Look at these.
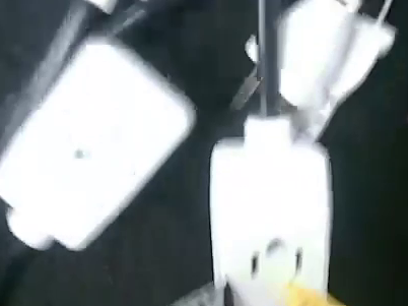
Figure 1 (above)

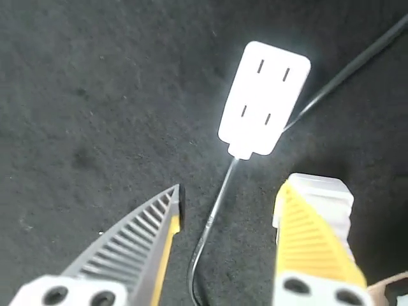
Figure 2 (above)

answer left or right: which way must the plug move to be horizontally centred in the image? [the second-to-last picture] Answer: right
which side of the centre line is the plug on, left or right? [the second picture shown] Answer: right
